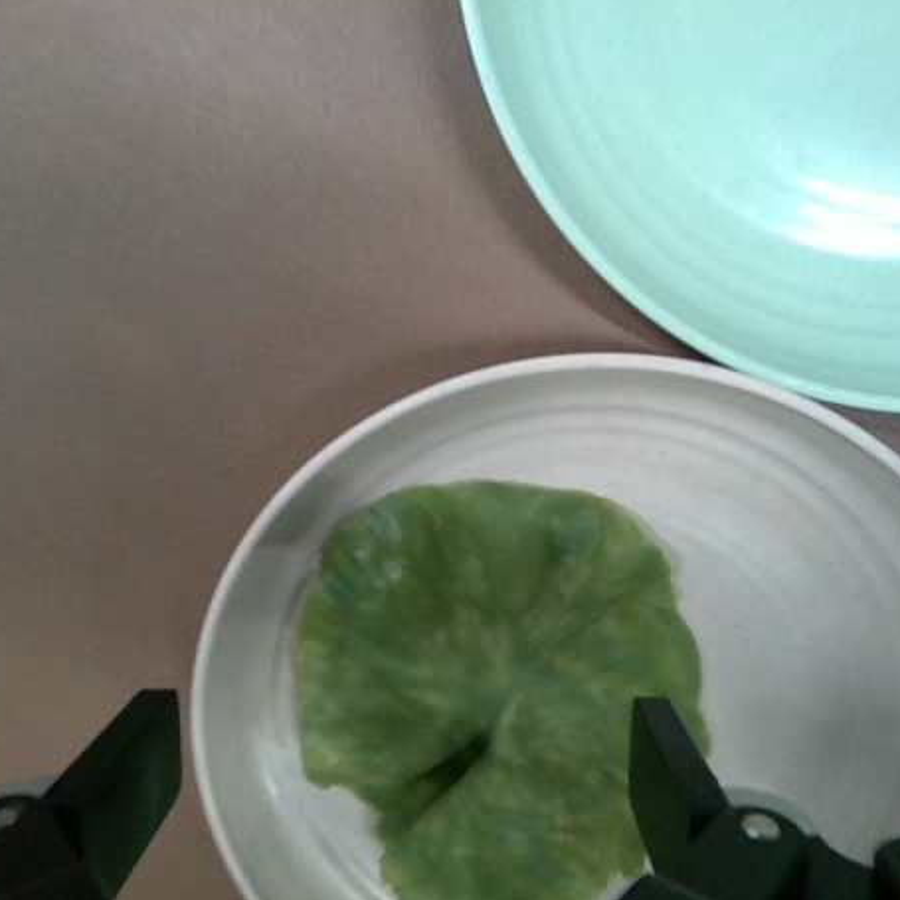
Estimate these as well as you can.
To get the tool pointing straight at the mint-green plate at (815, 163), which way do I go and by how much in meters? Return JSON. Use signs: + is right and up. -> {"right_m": 0.088, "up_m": 0.122}
